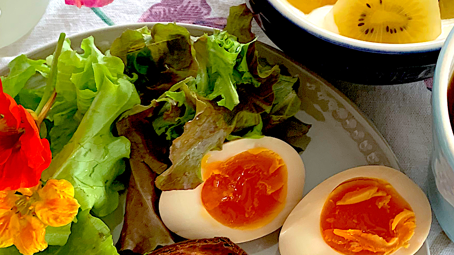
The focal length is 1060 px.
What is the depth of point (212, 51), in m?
0.376
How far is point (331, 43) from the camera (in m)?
0.351
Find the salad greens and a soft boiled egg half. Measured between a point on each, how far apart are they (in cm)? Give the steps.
Salad greens: at (119, 132), depth ≈ 39.2 cm
Soft boiled egg half: at (237, 191), depth ≈ 39.3 cm
Offset in the image plane ≈ 4.9 cm
Depth offset = 39.3 - 39.2 = 0.1 cm
Distance = √(offset in the image plane² + depth offset²) = √(4.9² + 0.1²) = 4.9 cm
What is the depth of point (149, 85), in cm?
39.6
